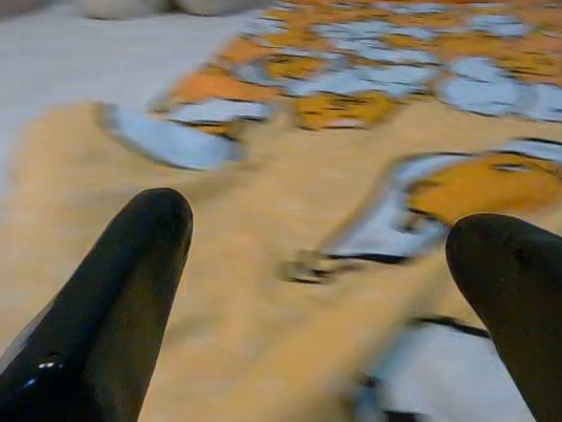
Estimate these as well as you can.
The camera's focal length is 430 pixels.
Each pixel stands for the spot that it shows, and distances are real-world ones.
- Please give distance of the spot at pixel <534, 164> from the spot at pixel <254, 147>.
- Looks like 247 mm.
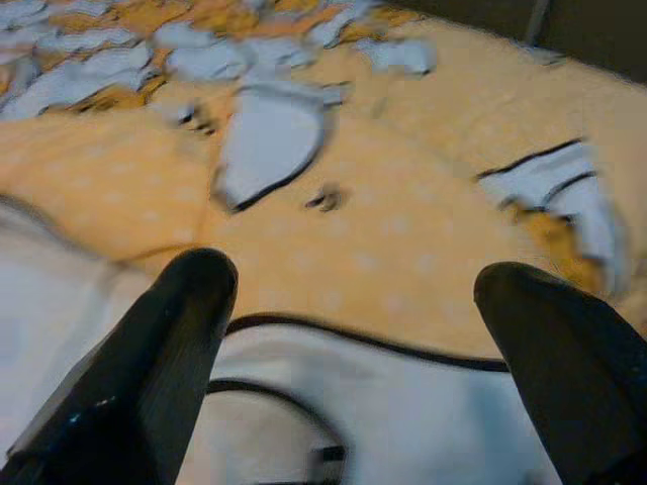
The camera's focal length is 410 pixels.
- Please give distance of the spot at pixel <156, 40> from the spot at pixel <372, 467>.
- Looks like 620 mm.
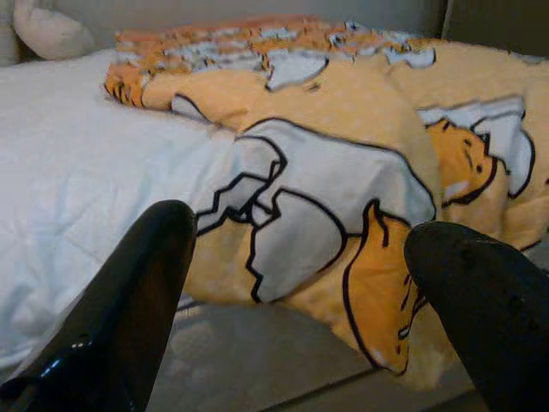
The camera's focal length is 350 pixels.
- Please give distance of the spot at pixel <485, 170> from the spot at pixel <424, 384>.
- Looks like 256 mm.
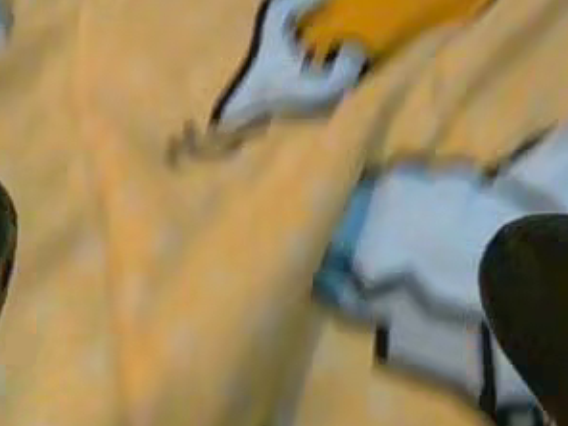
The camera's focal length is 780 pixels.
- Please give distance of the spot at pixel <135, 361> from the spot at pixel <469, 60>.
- Looks like 221 mm.
